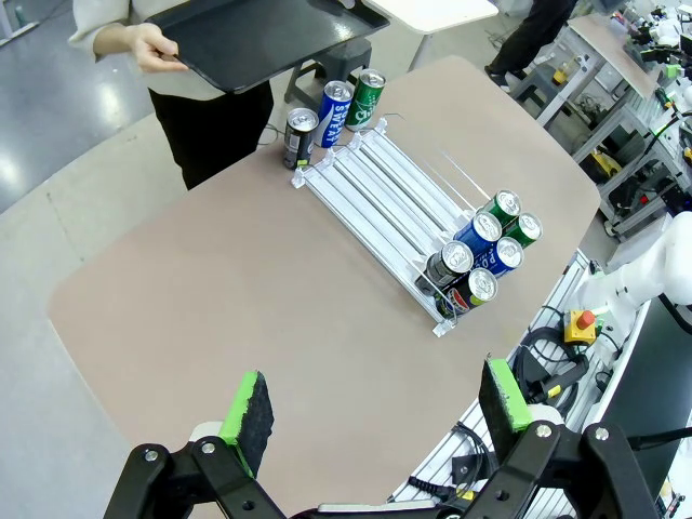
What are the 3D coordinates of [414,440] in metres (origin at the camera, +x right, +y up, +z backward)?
(0.110, -0.280, -0.571)

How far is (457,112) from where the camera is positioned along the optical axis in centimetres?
88.6

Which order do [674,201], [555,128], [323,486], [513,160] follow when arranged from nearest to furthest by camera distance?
[323,486]
[513,160]
[674,201]
[555,128]

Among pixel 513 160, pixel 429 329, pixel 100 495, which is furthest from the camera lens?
pixel 100 495

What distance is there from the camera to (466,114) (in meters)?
0.89

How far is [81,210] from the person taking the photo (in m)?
1.44

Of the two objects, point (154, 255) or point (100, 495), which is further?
point (100, 495)

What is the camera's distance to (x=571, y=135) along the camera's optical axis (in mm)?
2481

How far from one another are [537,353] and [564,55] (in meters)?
2.42

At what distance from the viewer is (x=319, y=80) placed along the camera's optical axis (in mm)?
1867

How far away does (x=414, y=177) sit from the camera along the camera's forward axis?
0.76 meters

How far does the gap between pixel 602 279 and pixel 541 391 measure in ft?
1.20

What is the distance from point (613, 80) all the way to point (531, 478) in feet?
11.59

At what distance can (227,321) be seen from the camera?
576mm

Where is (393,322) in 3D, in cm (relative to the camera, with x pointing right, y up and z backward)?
(7.9, -9.8, -64.0)

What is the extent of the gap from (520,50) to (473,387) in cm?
243.3

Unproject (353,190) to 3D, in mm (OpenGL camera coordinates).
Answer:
(15, 134, -713)

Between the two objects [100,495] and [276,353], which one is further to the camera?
[100,495]

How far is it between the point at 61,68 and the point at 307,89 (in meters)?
1.55

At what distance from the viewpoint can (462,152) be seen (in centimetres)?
83.3

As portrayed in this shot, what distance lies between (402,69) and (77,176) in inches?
77.99

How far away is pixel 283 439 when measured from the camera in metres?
0.53

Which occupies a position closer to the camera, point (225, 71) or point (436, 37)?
point (225, 71)
